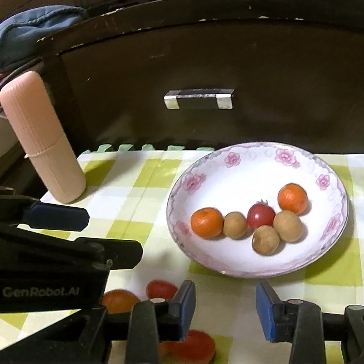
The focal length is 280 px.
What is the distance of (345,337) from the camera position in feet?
0.220

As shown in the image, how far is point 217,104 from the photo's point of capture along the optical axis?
33.6 centimetres

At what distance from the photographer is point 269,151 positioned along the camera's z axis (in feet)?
1.073

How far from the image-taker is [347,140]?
0.307 meters

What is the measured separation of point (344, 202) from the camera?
9.24 inches

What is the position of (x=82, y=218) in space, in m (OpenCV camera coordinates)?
(-0.077, 0.026, 0.206)

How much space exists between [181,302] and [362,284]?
19.3 centimetres

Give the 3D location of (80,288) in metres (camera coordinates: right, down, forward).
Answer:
(-0.045, 0.044, 0.109)

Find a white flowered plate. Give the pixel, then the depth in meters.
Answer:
[331,184], 0.263 meters

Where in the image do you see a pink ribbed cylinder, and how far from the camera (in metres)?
(42, 139), 0.314 metres

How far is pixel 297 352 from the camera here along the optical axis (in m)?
0.056

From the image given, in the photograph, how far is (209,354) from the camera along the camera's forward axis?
0.181 m

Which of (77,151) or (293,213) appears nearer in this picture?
(293,213)

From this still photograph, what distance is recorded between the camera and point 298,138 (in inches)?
13.26

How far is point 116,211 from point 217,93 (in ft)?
0.632

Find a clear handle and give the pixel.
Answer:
(198, 99)

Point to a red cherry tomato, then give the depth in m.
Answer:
[260,216], 0.256 m

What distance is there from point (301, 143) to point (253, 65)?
0.119 meters

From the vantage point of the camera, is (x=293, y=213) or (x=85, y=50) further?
(x=85, y=50)

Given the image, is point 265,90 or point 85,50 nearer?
point 265,90

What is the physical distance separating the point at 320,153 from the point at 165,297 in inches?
10.33
